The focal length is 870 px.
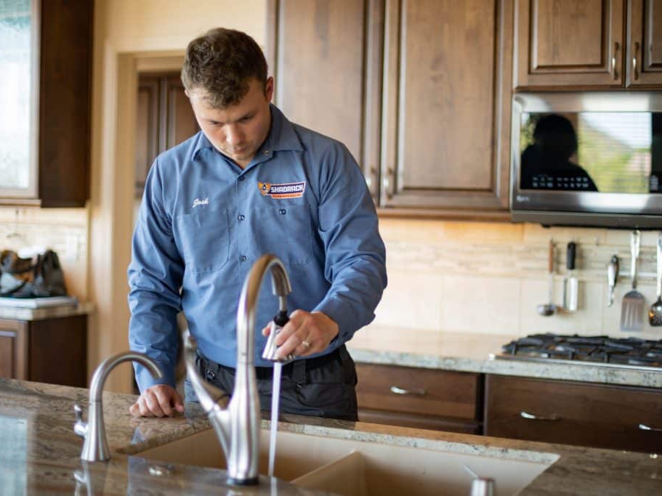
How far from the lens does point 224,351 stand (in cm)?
200

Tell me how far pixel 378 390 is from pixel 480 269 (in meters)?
0.76

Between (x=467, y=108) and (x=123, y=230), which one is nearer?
(x=467, y=108)

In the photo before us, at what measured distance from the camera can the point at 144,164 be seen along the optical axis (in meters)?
5.51

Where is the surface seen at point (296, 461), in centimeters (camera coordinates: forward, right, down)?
(172, -7, 42)

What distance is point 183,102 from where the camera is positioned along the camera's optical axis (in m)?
5.46

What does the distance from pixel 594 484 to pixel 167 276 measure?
111 centimetres

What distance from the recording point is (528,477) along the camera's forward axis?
1543 millimetres

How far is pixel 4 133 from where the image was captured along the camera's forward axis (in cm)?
401

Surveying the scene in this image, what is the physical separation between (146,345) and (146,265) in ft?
0.74

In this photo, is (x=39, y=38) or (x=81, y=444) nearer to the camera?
(x=81, y=444)

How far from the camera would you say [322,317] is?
5.12ft

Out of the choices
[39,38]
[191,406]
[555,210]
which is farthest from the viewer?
[39,38]

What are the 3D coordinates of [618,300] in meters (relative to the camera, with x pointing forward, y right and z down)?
(3.32, 1.10, 0.20)

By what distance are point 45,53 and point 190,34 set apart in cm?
67

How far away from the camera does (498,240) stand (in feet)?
11.4

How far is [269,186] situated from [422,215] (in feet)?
4.34

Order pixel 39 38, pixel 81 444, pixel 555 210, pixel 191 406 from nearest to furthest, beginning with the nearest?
pixel 81 444, pixel 191 406, pixel 555 210, pixel 39 38

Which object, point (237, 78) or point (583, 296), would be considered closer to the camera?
point (237, 78)

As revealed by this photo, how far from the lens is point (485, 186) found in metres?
3.16

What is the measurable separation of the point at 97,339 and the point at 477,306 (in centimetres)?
189

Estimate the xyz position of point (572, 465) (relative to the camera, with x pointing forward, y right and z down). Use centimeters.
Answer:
(146, 41, 36)

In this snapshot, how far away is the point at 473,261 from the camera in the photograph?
11.5 ft
